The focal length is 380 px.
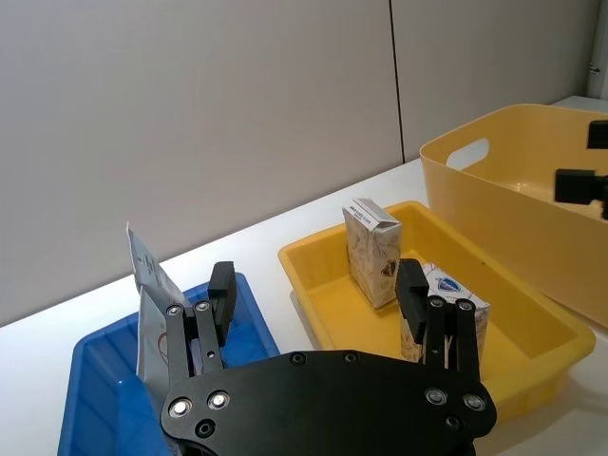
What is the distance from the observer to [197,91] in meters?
0.487

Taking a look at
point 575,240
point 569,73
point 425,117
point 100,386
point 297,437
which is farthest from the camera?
point 569,73

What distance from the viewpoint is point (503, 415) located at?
281 millimetres

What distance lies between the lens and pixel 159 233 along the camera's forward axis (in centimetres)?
55.2

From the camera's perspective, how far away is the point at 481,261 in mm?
348

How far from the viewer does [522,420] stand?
0.960 ft

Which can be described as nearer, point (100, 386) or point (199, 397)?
point (199, 397)

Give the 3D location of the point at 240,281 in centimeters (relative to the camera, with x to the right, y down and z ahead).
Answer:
(-6.5, 5.5, 39.4)

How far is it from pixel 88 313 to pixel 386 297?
0.387m

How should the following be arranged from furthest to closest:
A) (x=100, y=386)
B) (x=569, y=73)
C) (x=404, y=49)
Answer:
(x=569, y=73), (x=404, y=49), (x=100, y=386)

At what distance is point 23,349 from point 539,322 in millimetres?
563

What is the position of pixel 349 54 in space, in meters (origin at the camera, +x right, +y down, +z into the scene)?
(0.069, -0.262, 0.560)

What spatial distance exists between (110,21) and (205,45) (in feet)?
0.350

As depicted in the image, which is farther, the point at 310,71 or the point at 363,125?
the point at 363,125

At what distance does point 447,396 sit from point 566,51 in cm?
92.9

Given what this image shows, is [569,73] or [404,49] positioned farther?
[569,73]

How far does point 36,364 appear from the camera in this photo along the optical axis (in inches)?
17.14

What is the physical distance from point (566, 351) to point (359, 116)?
0.462 m

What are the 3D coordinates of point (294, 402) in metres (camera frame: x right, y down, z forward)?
(-0.002, 0.049, 0.106)

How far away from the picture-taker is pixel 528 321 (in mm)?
304

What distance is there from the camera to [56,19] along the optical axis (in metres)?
0.391

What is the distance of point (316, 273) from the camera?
44.3cm

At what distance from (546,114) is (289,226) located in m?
0.378
